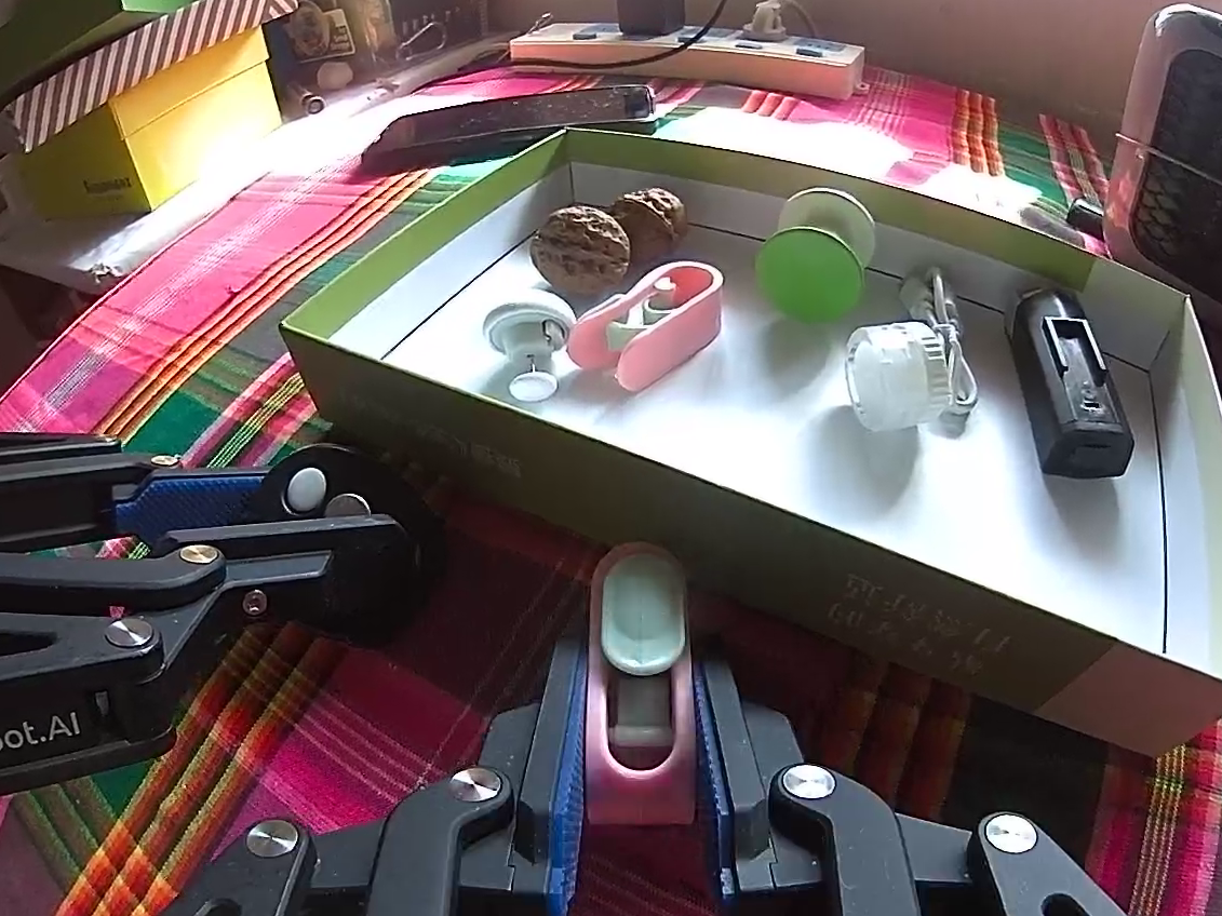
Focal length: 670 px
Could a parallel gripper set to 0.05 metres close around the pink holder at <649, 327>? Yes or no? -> yes
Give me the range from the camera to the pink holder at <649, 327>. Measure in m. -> approximately 0.174 metres
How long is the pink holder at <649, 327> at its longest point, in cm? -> approximately 4.7 centimetres
